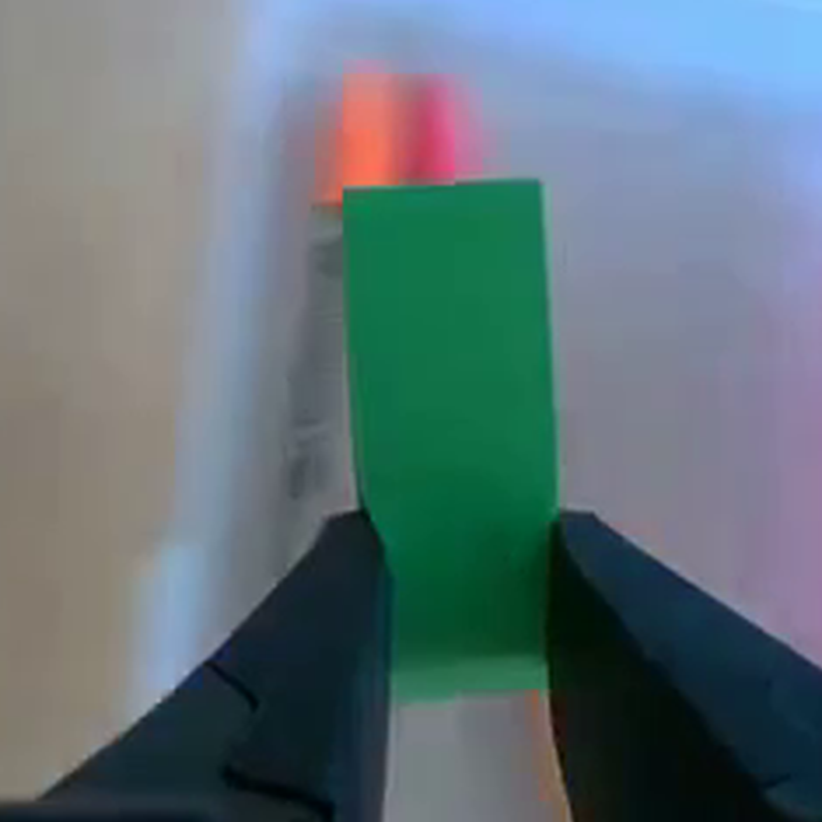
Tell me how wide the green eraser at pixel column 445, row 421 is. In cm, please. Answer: 1.8 centimeters.
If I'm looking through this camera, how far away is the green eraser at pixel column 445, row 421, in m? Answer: 0.100 meters.
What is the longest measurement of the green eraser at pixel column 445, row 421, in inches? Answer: 1.7 inches.
